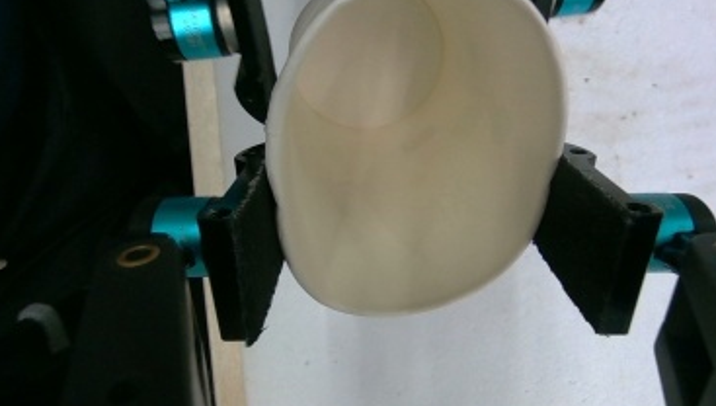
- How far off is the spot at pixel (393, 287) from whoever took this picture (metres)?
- About 0.102 m
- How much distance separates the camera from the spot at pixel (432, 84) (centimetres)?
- About 13.2 cm
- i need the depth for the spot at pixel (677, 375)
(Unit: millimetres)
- About 67 mm
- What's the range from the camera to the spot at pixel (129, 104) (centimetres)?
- About 30.2 cm
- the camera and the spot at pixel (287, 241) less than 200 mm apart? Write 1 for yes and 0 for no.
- 1
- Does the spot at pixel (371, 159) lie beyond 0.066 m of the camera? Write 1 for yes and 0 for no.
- 1
